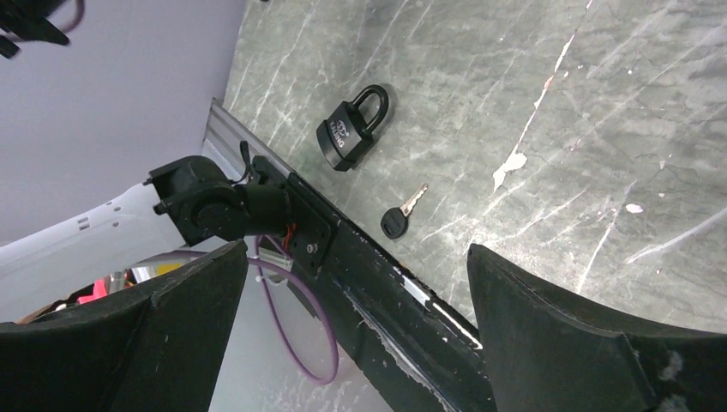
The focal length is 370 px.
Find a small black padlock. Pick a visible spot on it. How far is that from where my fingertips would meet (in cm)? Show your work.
Where the fingertips would meet: pixel (355, 251), depth ≈ 14.9 cm
Small black padlock: pixel (344, 130), depth ≈ 36.7 cm
Ahead = object depth − fingertip depth = 36.7 − 14.9 = 21.8 cm
Right of the fingertips ≈ -2.0 cm
Down from the fingertips ≈ -9.1 cm
Straight-line distance = √(ahead² + right² + down²) = √(21.8² + (-2.0)² + (-9.1)²) = 23.7 cm
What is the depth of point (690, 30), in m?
0.202
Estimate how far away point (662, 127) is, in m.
0.210
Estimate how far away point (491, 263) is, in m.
0.118
